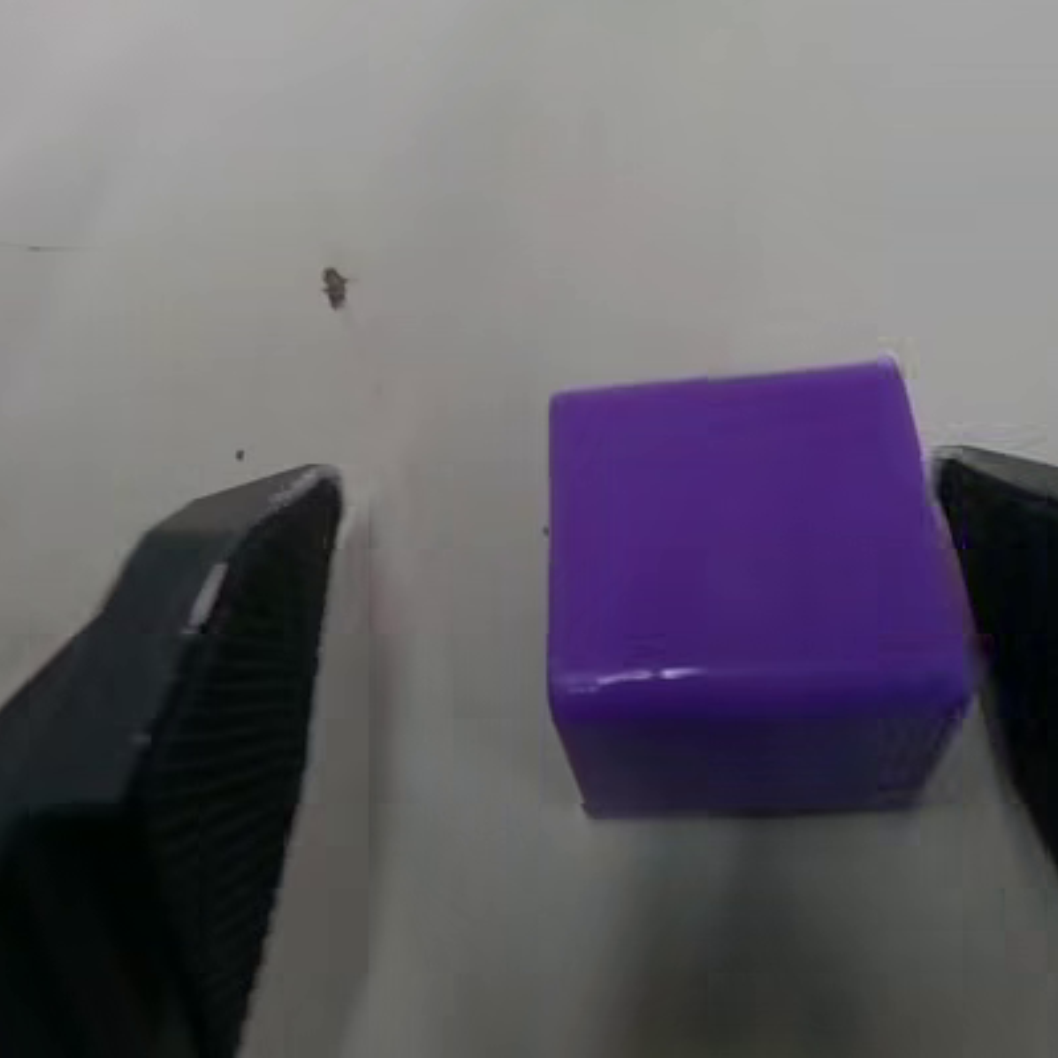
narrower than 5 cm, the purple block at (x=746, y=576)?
yep
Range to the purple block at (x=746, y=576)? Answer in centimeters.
7.8 cm
